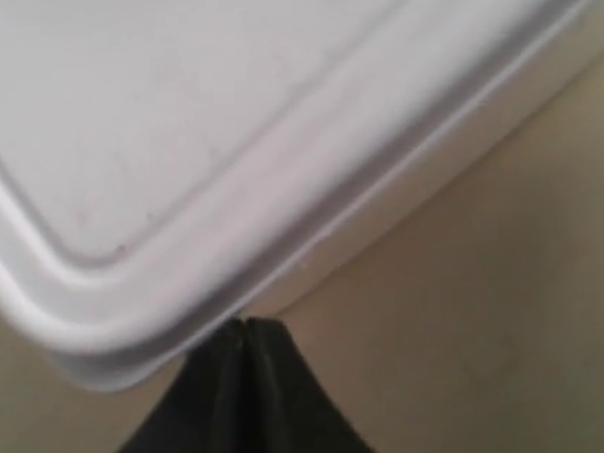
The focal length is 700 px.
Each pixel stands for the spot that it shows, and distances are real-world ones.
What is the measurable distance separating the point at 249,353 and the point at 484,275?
0.216 feet

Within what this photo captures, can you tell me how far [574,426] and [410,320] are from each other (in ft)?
0.118

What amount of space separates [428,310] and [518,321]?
1.8 centimetres

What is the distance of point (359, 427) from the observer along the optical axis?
6.15 inches

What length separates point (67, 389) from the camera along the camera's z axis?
18.2 cm

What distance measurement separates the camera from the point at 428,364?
0.502 ft

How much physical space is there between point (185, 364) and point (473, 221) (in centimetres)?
7.8

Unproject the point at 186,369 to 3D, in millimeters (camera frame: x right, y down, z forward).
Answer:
(-16, 20, 97)

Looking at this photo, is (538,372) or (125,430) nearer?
(538,372)

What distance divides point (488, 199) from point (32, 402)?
12.7 cm

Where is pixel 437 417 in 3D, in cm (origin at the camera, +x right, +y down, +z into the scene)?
(2.7, 3.9, 15.1)

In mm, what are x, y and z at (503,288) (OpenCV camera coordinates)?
(41, 13, 150)

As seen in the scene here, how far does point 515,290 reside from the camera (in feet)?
0.488

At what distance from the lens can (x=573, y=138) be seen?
0.147 m

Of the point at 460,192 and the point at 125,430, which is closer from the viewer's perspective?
the point at 460,192

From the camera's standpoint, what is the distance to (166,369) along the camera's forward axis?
0.566 ft

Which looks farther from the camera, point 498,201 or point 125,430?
point 125,430

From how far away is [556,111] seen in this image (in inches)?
5.87

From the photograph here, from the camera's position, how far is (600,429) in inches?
5.56

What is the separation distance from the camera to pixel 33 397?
186 mm
